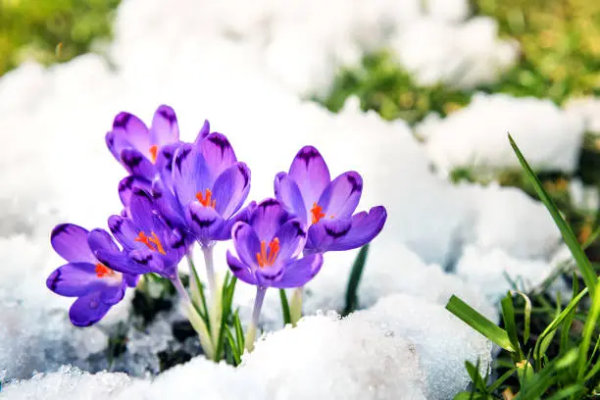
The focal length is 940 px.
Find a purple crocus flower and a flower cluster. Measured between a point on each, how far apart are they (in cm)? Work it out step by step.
Purple crocus flower: pixel (207, 188), depth ≈ 39.5 cm
Flower cluster: pixel (206, 217), depth ≈ 37.8 cm
Difference across the image ≈ 1.2 cm
Depth difference = 39.5 − 37.8 = 1.7 cm
Distance = √(difference across the image² + depth difference²) = √(1.2² + 1.7²) = 2.1 cm
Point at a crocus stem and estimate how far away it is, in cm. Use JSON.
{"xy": [255, 318], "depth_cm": 41.5}
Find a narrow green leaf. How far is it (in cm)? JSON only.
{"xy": [560, 223], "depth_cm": 41.6}
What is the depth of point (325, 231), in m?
0.386
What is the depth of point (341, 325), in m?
0.412
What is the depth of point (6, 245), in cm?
51.8
